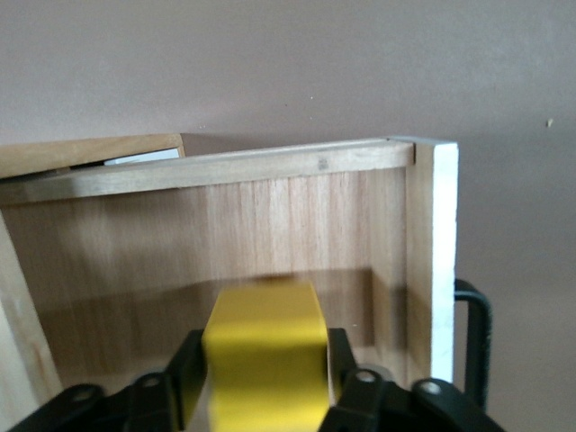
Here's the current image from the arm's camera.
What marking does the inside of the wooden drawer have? It has streaky wood grain running along its surface.
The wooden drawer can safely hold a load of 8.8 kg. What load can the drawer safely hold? The drawer can safely hold 8.8 kg.
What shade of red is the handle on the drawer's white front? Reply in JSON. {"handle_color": "black", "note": "The handle is not red."}
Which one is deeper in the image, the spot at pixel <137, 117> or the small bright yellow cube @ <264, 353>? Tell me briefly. Probably the spot at pixel <137, 117>.
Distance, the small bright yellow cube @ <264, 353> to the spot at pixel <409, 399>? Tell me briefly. 5.5 centimeters or so.
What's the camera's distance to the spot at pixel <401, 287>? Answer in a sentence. It's 16.7 centimeters away.
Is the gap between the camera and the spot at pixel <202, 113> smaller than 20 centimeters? no
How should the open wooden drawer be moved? Push or pull it slowly and straight by its handle so it doesn't jam or tip.
